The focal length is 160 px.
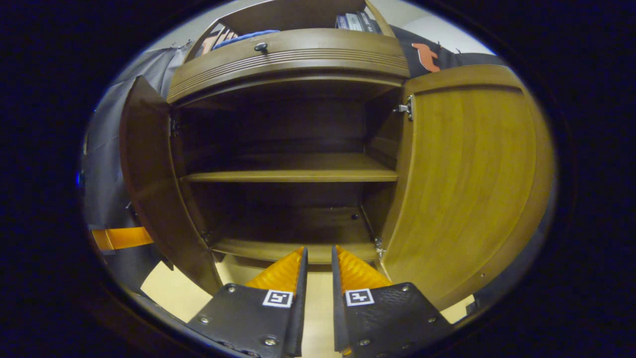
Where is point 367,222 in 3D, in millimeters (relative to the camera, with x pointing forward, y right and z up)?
(588, 193, -174)

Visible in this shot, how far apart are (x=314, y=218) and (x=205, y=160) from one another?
1.567 feet

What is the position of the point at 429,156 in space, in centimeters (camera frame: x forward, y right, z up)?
(20.1, 17.2, 4.6)

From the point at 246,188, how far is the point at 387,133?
63.7 centimetres

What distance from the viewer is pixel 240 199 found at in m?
0.661

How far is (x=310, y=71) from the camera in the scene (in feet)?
0.706

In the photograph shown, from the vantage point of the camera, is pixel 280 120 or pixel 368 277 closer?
pixel 368 277

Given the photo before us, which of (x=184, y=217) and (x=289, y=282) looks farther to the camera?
(x=184, y=217)

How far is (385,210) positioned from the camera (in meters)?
0.388

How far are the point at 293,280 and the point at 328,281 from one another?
44.5cm

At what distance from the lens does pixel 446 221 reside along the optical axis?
0.519ft

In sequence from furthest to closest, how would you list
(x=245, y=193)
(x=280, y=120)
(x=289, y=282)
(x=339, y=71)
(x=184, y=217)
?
1. (x=245, y=193)
2. (x=280, y=120)
3. (x=184, y=217)
4. (x=339, y=71)
5. (x=289, y=282)

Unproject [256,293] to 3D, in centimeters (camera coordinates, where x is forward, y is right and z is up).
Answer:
(6.4, -3.5, -7.1)

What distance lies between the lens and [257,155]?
0.534 metres

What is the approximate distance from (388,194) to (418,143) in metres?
0.179

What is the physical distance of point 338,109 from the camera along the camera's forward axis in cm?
52.6

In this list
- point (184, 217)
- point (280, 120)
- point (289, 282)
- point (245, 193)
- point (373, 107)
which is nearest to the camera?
point (289, 282)

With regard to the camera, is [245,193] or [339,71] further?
[245,193]

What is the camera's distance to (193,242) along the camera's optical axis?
0.319 m

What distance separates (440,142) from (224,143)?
0.627 metres

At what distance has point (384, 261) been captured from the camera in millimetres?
351

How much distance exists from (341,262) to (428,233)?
0.574 feet

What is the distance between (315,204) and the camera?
28.63 inches
